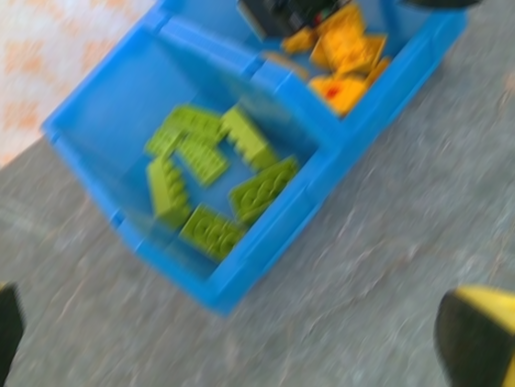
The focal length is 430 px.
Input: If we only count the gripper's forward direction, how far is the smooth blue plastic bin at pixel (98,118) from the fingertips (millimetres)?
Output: 337
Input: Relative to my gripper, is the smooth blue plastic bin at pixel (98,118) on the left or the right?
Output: left
